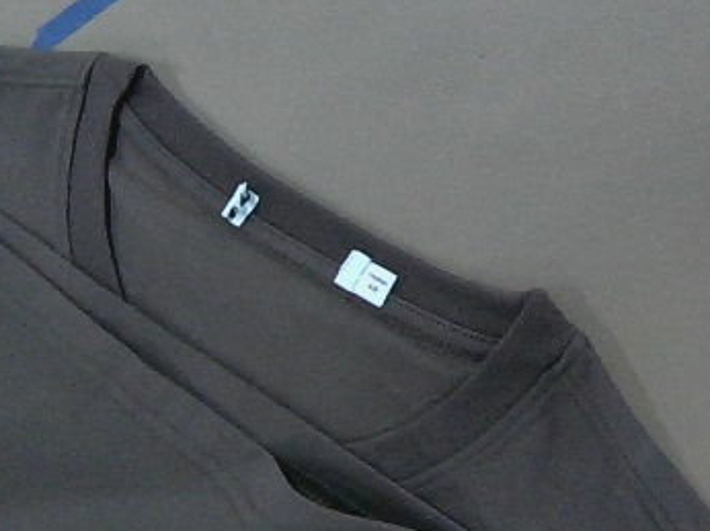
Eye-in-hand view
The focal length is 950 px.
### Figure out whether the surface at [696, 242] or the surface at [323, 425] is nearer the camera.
the surface at [696, 242]

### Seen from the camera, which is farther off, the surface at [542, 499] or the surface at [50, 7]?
the surface at [50, 7]

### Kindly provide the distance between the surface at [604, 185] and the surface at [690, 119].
~3.4 cm

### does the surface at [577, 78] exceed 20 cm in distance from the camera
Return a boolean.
true

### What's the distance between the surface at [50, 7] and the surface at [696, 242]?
~25.4 cm

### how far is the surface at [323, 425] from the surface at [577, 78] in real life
~14.6 cm

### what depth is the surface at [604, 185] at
~29.8 cm

